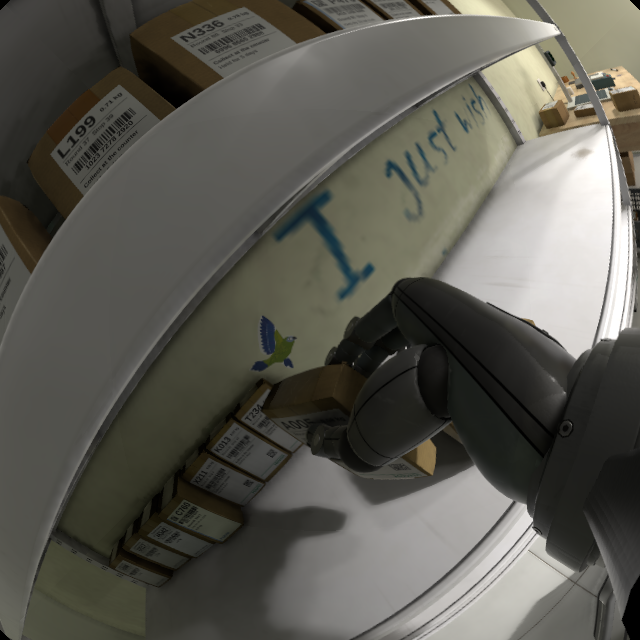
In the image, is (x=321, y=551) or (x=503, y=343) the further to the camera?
(x=321, y=551)

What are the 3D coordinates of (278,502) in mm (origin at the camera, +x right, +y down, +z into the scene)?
(-76, 335, 410)

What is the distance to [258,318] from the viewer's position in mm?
453

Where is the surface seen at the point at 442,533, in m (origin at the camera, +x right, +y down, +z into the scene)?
(0.133, 0.233, 0.205)

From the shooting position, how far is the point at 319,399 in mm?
159

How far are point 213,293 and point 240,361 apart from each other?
0.416 ft

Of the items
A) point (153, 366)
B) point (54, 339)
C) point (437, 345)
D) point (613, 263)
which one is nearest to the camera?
point (54, 339)

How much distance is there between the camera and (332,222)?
0.47 metres

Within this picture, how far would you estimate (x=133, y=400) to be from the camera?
389mm

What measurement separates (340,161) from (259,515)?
0.69 meters

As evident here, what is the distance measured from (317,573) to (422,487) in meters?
0.19

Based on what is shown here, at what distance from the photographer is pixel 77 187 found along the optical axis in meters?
0.12

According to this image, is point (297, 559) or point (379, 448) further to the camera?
point (297, 559)

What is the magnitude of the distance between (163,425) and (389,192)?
2.114ft

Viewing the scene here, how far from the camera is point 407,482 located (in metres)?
0.29

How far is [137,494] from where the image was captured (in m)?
0.40

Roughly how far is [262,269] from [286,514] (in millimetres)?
428

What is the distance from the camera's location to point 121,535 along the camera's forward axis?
1.275ft

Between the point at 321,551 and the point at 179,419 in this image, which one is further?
the point at 179,419

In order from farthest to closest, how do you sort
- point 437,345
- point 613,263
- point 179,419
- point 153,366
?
point 179,419
point 153,366
point 613,263
point 437,345

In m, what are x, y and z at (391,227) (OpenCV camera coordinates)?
(0.148, -0.192, 0.520)

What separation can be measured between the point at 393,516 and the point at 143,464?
472 millimetres

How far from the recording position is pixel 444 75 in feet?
0.20
